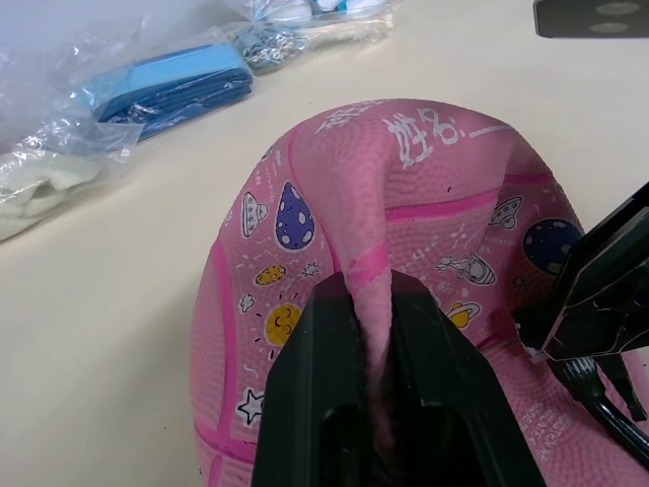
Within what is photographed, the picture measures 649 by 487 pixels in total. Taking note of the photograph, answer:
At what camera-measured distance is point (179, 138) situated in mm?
425

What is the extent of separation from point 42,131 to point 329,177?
366 millimetres

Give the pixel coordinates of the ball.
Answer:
[406, 193]

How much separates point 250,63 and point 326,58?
97mm

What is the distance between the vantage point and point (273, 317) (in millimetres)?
112

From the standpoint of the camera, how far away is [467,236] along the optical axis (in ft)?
0.41

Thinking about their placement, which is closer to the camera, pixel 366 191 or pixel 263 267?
pixel 366 191

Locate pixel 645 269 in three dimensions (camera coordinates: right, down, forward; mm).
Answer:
(87, 6, 106)

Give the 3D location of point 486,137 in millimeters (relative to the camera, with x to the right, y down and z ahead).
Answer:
(48, -33, 119)

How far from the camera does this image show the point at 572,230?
0.14 meters

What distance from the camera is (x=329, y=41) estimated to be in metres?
0.54

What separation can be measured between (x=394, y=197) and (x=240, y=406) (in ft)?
0.23

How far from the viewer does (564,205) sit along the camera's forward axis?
138 millimetres

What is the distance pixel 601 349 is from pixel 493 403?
0.276 ft

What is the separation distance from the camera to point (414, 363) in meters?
0.06

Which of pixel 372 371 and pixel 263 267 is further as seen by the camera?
pixel 263 267

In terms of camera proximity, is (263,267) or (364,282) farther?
(263,267)

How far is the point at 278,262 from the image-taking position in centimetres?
11.7
